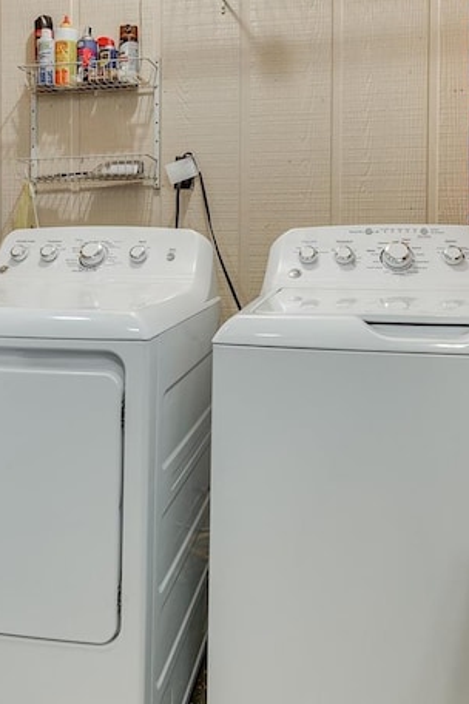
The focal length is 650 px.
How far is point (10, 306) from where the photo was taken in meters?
1.18

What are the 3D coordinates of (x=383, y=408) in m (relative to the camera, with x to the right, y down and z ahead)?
(0.23, 0.08, 1.05)

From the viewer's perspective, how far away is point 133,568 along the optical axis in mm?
1171

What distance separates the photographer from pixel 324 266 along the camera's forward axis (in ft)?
5.29

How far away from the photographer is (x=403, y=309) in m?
1.17

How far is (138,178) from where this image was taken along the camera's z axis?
2110mm

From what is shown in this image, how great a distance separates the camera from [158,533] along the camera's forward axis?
1.24 m

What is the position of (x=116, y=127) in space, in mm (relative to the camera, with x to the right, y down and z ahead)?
(-409, -779, 2116)

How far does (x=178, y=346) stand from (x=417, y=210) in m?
1.08

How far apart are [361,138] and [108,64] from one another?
33.8 inches

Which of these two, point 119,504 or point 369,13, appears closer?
point 119,504

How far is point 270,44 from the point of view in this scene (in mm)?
1979

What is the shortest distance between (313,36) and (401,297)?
3.47 ft

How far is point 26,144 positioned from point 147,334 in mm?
1409

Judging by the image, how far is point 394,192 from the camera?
202 cm

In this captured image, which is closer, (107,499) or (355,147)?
(107,499)

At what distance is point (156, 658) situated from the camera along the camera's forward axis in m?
1.29

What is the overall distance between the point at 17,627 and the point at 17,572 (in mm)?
98

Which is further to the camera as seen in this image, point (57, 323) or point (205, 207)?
point (205, 207)

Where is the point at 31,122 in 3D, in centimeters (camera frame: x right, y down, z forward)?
(-72, -82, 216)

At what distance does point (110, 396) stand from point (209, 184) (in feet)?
3.83
